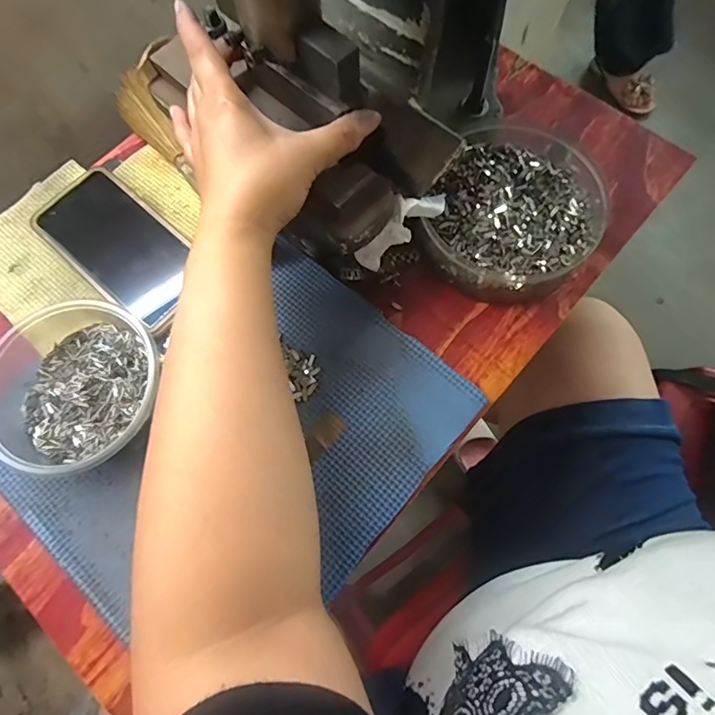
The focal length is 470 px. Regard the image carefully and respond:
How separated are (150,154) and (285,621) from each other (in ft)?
1.300

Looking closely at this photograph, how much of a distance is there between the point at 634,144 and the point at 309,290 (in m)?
0.317

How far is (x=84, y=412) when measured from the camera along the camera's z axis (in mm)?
317

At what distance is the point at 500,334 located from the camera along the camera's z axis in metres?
0.365

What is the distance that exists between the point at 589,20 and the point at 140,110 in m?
1.463

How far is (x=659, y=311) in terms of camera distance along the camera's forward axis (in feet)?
4.003

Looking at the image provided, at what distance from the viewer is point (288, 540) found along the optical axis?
0.222 metres

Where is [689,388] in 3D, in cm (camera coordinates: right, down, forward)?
(44.8, 4.2, 64.8)

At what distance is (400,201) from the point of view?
0.329 metres

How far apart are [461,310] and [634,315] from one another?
1.077m

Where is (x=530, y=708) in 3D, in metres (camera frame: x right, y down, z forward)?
(0.069, 0.139, 0.192)

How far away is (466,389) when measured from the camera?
34.2 centimetres

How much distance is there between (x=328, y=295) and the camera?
1.201 ft

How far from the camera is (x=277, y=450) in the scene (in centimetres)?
23.9

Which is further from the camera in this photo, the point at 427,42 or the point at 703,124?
the point at 703,124

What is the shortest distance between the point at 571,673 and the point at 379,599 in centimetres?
77.2

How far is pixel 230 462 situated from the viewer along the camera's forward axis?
22.0cm

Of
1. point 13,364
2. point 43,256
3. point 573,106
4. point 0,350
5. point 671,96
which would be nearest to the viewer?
point 0,350

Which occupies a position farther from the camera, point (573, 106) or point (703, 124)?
point (703, 124)

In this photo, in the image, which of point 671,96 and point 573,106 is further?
point 671,96

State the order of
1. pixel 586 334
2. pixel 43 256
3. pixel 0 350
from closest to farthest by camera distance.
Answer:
pixel 0 350 < pixel 43 256 < pixel 586 334

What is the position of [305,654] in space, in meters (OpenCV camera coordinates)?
(-0.022, 0.123, 0.198)

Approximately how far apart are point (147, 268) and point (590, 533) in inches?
17.58
